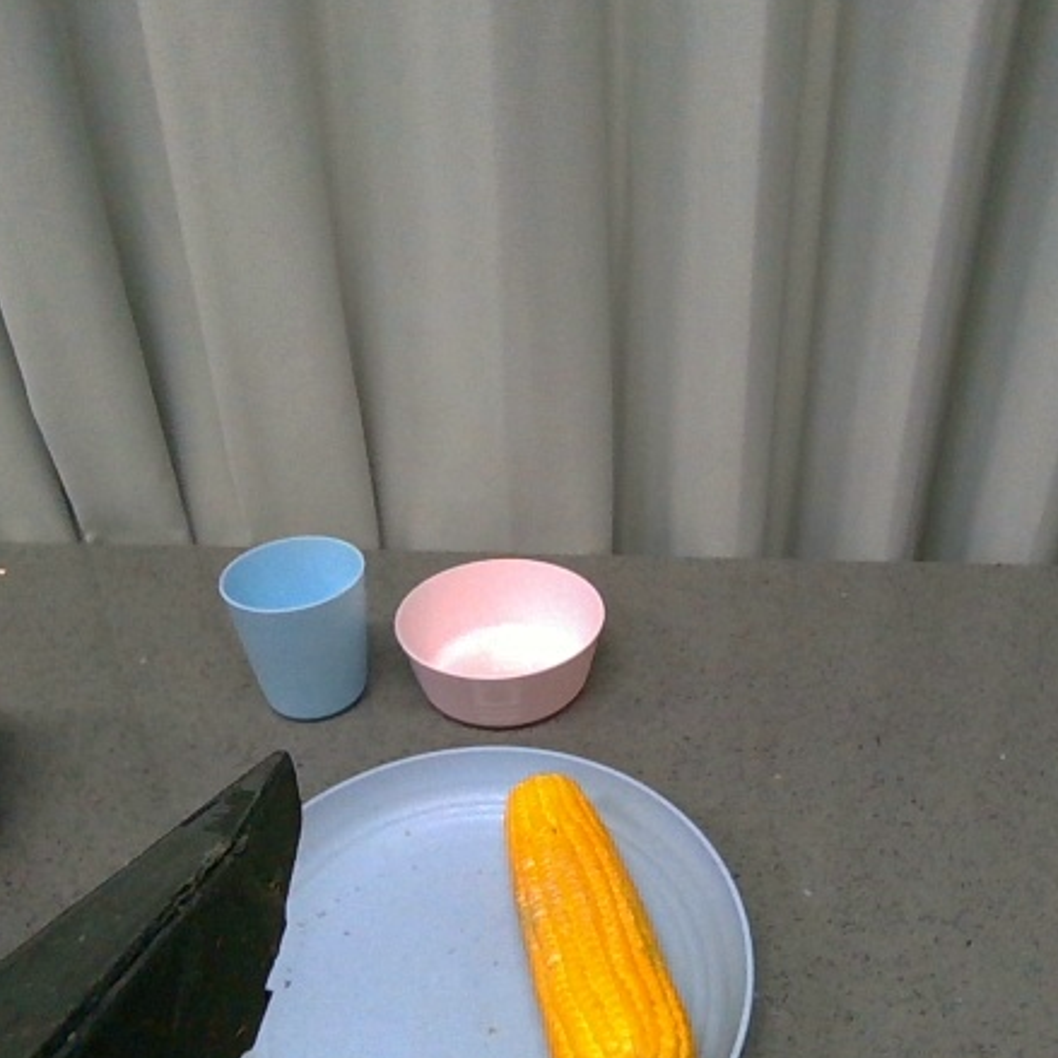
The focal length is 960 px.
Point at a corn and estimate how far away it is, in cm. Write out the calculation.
Position in the image: (613, 1018)
Edge pixels: (531, 967), (655, 936)
Size in pixels = √((655 − 531)² + (967 − 936)²) = 128 px
Actual size ≈ 4.8 cm
Depth = focal length × actual size / size in pixels = 960 × 4.8 / 128 = 36.0 cm
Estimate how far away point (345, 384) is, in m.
0.647
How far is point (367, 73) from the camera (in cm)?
55.4
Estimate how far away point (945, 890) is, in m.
0.434
